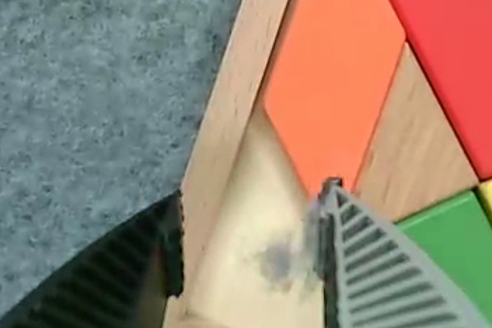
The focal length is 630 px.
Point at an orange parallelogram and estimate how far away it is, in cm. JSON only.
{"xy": [331, 58], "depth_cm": 13.9}
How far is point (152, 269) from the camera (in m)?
0.11
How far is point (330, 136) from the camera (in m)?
0.14
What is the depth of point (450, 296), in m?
0.09
